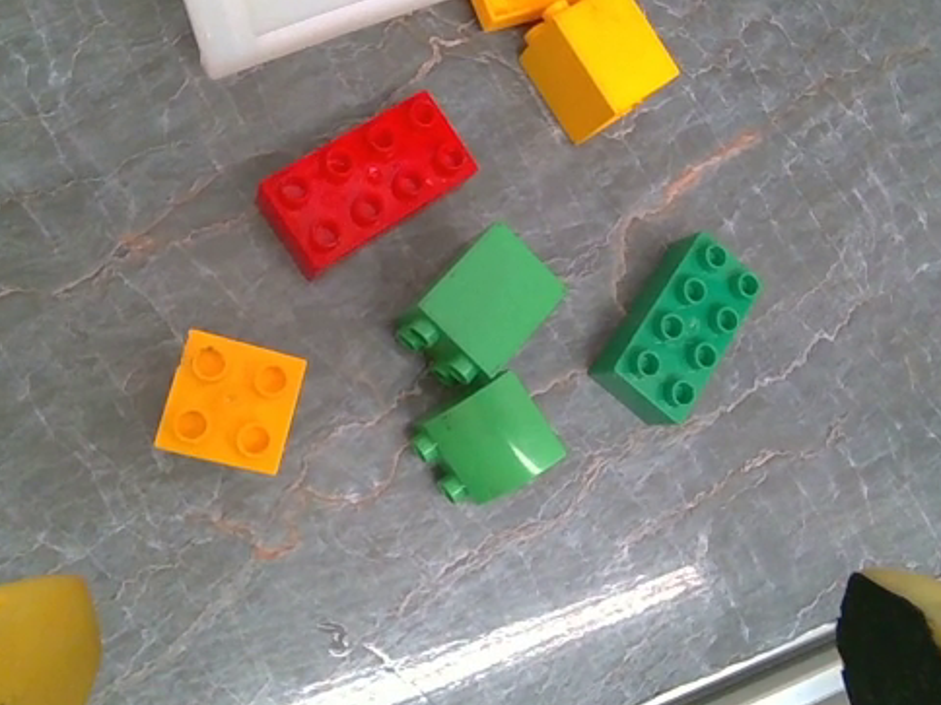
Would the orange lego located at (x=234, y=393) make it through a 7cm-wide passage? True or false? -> true
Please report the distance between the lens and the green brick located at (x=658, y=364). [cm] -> 25.5cm
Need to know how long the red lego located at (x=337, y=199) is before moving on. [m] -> 0.065m
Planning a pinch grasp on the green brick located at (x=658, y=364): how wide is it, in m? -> 0.035m
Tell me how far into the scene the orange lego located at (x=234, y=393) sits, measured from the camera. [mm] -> 198mm
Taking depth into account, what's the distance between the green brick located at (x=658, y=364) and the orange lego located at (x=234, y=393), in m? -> 0.138m
